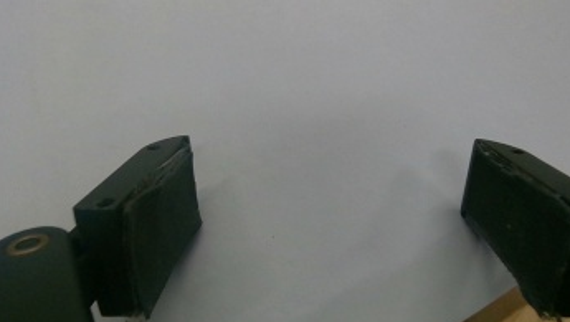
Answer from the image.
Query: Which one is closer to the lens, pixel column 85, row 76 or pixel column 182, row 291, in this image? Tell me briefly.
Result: Pixel column 182, row 291 is nearer the lens.
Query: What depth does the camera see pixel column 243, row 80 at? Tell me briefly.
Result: It's 13.8 centimeters away.
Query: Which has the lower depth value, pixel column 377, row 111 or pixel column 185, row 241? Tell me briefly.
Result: That's pixel column 185, row 241.
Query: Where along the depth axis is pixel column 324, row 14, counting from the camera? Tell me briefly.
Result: 16.1 centimeters or so.
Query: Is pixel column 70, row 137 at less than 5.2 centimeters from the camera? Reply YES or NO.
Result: NO
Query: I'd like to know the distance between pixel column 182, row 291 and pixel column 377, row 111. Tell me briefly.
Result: Somewhere around 8.5 centimeters.
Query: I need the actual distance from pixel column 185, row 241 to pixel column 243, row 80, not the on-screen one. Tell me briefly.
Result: Roughly 6.9 centimeters.
